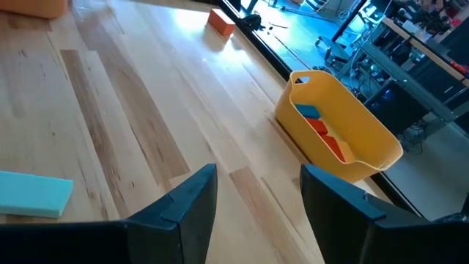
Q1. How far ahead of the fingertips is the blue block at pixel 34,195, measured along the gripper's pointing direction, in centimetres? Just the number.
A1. 6.3

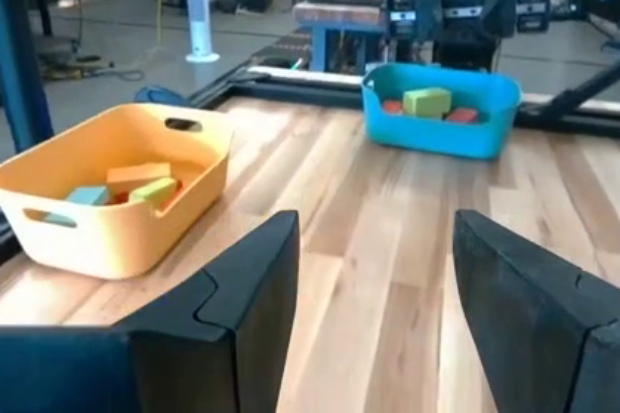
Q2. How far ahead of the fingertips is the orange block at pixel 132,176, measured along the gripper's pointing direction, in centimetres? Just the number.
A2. 34.8

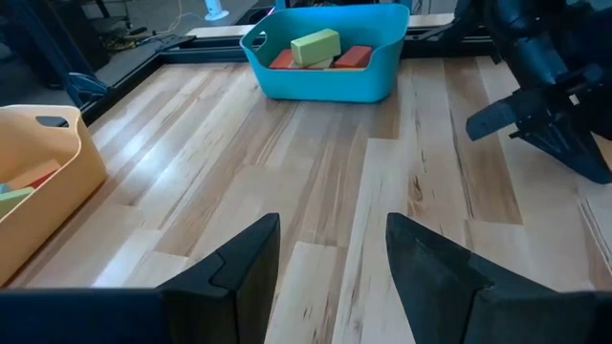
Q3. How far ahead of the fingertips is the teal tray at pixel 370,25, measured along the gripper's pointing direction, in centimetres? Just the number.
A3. 38.1

